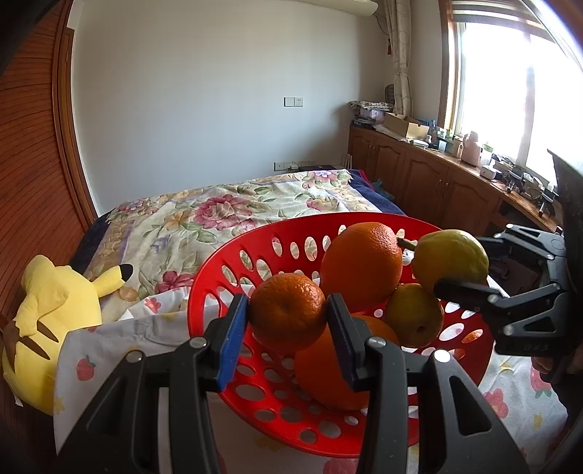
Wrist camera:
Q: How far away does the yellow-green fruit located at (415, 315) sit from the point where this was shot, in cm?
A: 15.3
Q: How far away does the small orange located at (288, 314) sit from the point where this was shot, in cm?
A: 10.8
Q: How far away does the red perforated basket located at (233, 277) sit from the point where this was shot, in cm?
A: 19.6
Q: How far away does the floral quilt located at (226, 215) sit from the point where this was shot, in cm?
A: 93.8
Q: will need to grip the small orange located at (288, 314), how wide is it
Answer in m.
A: 0.043
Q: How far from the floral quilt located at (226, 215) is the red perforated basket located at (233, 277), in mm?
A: 789
